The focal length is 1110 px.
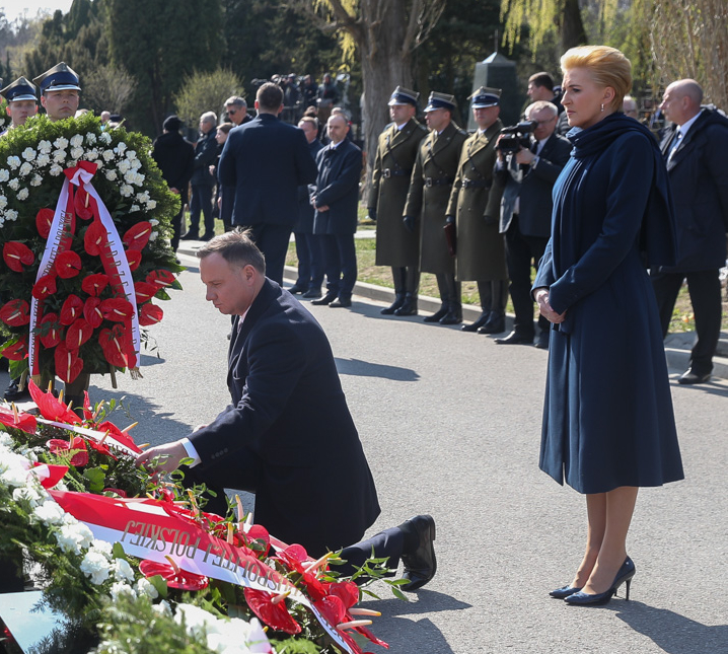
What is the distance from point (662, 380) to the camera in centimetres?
429

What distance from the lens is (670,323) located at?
10.4m

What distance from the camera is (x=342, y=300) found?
40.7 feet

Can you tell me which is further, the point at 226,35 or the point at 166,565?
the point at 226,35

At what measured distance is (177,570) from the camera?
2789 millimetres

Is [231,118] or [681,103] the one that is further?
[231,118]

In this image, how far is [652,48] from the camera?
40.8 feet

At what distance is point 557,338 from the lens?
4.43 meters

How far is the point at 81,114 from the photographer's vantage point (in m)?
6.75

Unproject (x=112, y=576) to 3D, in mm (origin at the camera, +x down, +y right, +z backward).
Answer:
(592, -598, -2627)

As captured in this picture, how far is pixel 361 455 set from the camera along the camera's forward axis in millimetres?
4359

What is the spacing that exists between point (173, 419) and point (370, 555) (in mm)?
3236

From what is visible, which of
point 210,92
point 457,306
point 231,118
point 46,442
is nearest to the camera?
point 46,442

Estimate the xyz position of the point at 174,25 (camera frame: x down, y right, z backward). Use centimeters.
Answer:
(-1521, -955, -5594)

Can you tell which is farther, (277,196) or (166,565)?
(277,196)

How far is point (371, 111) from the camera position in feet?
73.0

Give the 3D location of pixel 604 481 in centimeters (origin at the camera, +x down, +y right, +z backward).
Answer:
(58, 91, -419)

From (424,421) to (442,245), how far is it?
14.1ft

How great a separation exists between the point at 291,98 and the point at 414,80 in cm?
511

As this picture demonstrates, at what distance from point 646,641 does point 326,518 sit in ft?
4.13

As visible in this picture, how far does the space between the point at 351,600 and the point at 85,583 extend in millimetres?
892

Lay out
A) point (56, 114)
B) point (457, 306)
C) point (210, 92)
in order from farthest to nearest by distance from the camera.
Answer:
point (210, 92) > point (457, 306) > point (56, 114)

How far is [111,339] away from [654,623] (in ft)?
11.5
